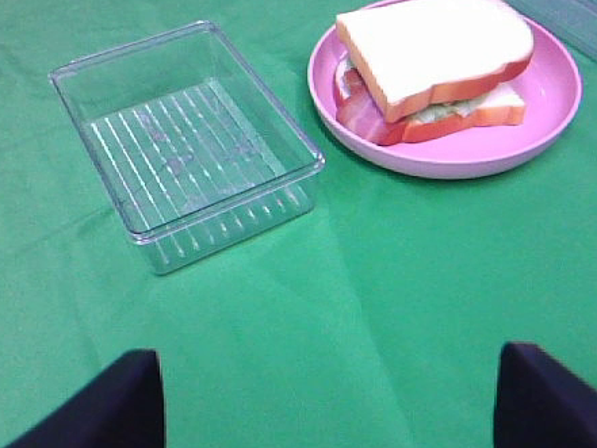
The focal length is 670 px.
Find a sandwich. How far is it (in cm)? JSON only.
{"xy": [429, 65], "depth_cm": 49.1}
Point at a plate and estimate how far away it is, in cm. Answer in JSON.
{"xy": [550, 84], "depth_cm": 53.8}
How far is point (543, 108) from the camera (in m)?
0.527
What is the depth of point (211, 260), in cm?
44.5
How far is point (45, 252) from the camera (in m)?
0.450
